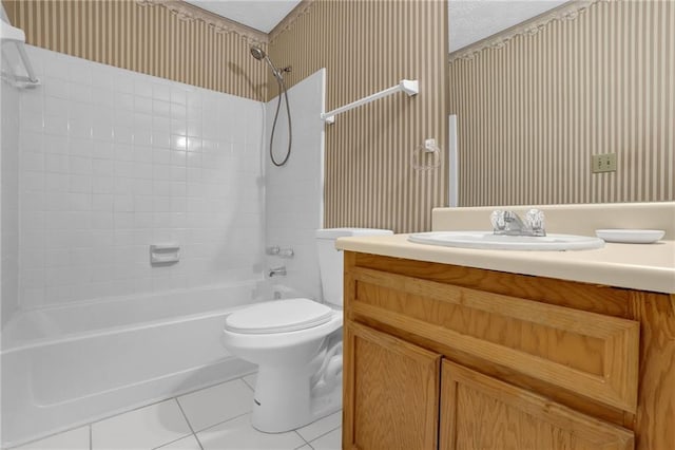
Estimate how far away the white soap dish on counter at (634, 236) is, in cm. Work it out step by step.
Opposite edges: (596, 236), (664, 236)
True size ≈ 17.0 cm
Apparent size = 664 − 596 = 68 px
Focal length ≈ 330 px
Depth = focal length × true size / apparent size = 330 × 17.0 / 68 = 82.5 cm
